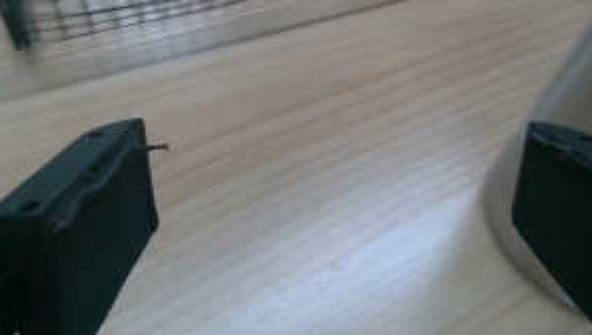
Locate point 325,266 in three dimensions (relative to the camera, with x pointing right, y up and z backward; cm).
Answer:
(1.1, -3.7, -17.2)

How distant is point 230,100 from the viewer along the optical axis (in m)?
0.220

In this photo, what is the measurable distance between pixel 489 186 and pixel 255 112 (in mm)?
109

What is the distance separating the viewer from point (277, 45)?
0.811 ft

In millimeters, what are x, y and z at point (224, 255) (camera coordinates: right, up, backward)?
(-26, -33, -172)

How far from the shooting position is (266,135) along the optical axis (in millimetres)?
208

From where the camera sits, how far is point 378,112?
221 millimetres

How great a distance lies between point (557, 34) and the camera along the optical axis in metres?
0.274

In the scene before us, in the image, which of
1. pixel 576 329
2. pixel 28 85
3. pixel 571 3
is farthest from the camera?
pixel 571 3

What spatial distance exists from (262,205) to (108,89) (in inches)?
3.88

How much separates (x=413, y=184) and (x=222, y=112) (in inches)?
3.67

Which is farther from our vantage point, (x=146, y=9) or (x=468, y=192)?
(x=146, y=9)

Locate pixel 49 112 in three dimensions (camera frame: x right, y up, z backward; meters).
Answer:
(-0.112, 0.025, -0.208)

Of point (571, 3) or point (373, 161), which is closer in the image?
point (373, 161)

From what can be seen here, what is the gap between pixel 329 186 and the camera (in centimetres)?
19.3

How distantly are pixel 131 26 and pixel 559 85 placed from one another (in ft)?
0.687

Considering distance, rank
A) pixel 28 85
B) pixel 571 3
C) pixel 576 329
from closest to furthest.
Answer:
pixel 576 329 < pixel 28 85 < pixel 571 3

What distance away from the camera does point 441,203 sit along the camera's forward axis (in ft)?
0.630

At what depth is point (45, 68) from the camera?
22.5cm

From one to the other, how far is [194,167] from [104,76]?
0.242 feet

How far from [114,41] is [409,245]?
0.181 metres

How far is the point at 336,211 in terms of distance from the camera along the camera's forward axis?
186mm

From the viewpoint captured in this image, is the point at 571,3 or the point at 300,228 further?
the point at 571,3
